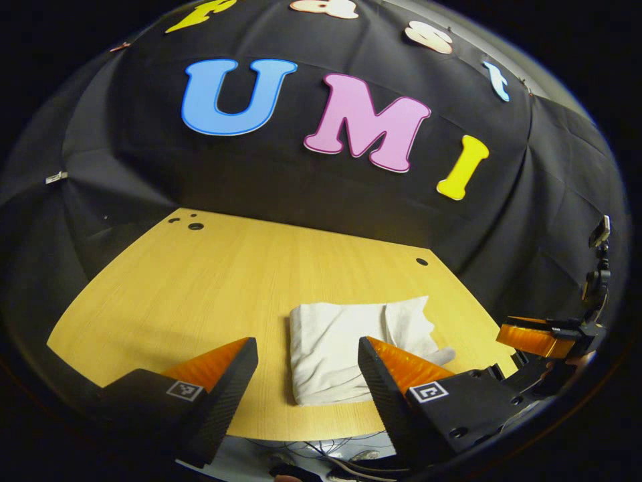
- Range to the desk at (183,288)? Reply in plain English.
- From the viewpoint of this photo, the desk at (183,288) is 409 mm away.
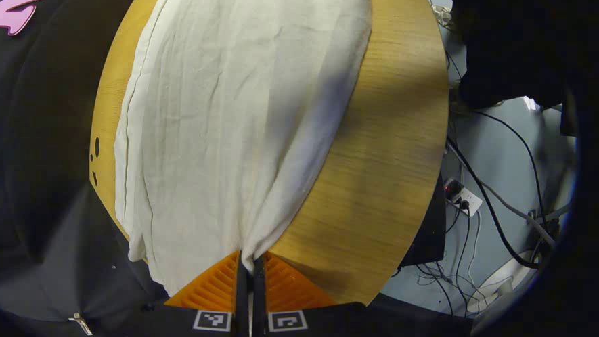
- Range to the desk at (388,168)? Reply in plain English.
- From the viewpoint of this photo, the desk at (388,168) is 105 mm away.
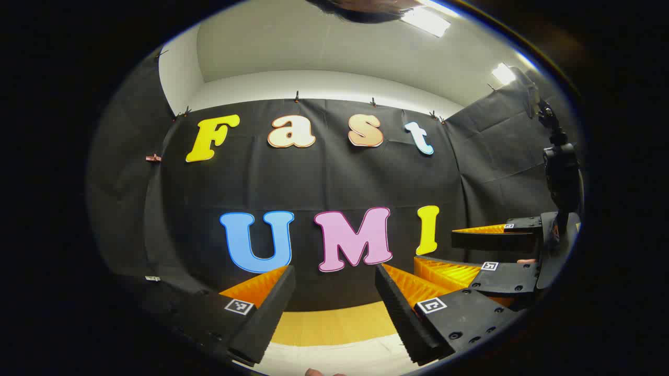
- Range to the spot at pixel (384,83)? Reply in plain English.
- From the viewpoint of this photo, the spot at pixel (384,83) is 1557 mm away.
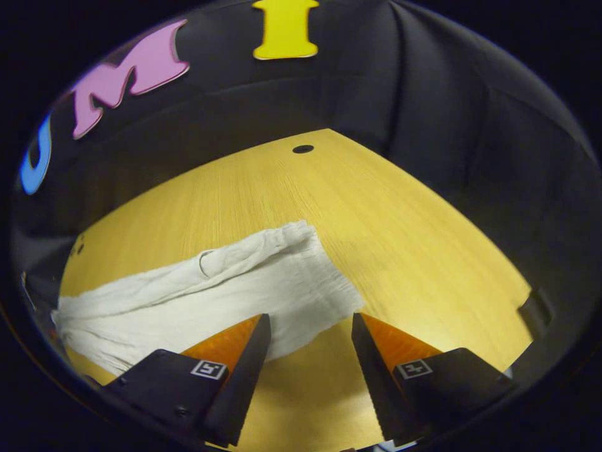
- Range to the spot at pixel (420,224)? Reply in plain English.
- From the viewpoint of this photo, the spot at pixel (420,224) is 243 mm away.
